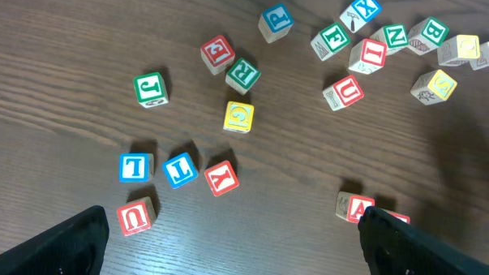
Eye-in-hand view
### How far away from the fingertips is the cube at (331,40), in cm? Just the number.
28

### How far away along the pointing direction is the red-lettered block at (221,177) from the gripper fingertips, in cm? Just the number.
16

### The red-lettered block at (221,177), left of the hand or right of it?
left

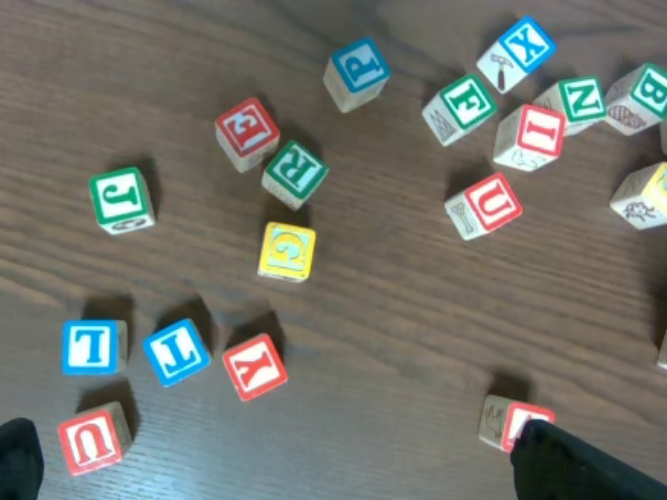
### How far away from the fingertips is the cube at (460,107), in cm? Just the number.
28

### How far away along the pointing direction is the red-lettered block at (255,365) from the gripper fingertips, in cm? Just the number.
16

### The red-lettered block at (255,365), left of the hand or right of it?
left

